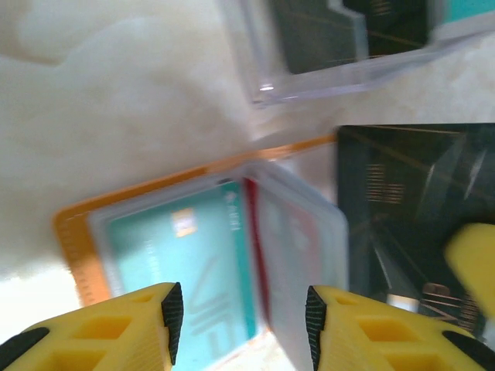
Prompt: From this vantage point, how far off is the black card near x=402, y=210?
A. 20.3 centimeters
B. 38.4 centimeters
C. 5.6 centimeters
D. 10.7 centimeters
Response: D. 10.7 centimeters

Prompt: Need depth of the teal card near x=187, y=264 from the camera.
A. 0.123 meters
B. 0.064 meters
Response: A. 0.123 meters

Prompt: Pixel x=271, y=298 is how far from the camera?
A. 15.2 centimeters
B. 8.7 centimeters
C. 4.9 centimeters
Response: A. 15.2 centimeters

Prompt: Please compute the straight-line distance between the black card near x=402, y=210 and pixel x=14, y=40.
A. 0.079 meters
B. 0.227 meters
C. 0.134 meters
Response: C. 0.134 meters

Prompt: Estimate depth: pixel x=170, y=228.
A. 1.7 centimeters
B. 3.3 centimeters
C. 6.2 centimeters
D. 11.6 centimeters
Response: D. 11.6 centimeters

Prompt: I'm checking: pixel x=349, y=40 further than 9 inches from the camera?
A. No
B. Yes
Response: A. No

